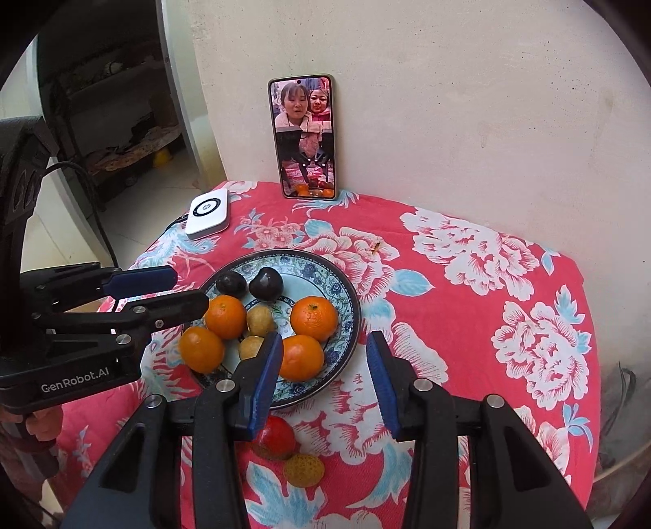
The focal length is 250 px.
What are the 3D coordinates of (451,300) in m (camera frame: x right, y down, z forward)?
(0.111, 0.024, 0.203)

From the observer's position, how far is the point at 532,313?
18.2 centimetres

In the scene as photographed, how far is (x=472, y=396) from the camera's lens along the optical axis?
0.144 metres

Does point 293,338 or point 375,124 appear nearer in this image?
point 293,338

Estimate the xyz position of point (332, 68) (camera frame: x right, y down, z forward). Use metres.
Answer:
(0.006, -0.222, 0.203)

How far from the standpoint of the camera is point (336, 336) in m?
0.184

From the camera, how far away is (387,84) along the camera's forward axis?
19.8 centimetres

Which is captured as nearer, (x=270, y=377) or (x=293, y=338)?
(x=270, y=377)

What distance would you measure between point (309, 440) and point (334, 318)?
0.290ft

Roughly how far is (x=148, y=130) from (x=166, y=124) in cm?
25.7

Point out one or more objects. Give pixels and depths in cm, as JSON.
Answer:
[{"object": "small yellowish fruit", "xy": [304, 470], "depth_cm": 10.9}, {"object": "desk", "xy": [468, 293], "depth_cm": 20.5}, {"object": "red fruit", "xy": [277, 440], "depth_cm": 11.8}]

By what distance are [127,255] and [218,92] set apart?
4.606ft

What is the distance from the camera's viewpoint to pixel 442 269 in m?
0.226

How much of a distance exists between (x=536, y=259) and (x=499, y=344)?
149 millimetres

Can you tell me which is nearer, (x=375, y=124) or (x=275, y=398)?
(x=275, y=398)

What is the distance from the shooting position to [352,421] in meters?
0.145

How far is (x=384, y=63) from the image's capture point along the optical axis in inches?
7.13

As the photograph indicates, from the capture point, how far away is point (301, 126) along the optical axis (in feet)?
0.830
